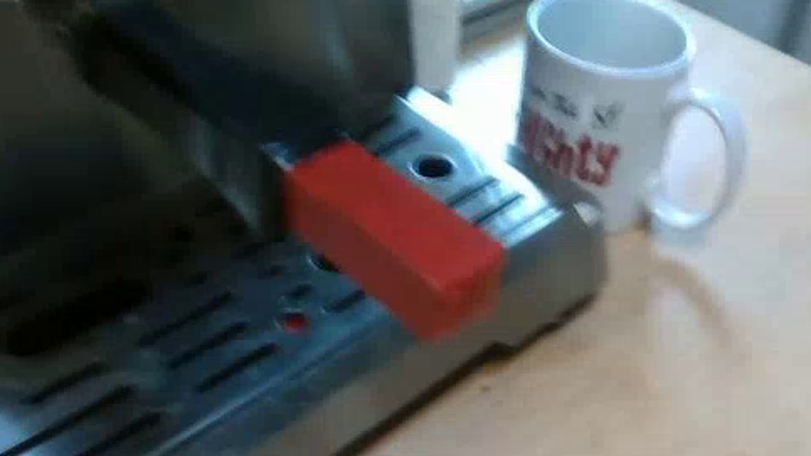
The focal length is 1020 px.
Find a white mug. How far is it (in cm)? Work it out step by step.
Pixel: (598, 44)
Endpoints: (626, 227), (643, 0)
Apparent size = √((643 − 626)² + (227 − 0)²) = 228 px
Real size ≈ 11.4 cm
Depth = focal length × real size / apparent size = 1020 × 11.4 / 228 = 51.0 cm
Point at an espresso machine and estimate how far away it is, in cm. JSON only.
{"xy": [224, 244], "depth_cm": 40.5}
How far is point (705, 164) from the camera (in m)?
0.589
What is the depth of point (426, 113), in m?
0.489
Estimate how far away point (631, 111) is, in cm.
47.6
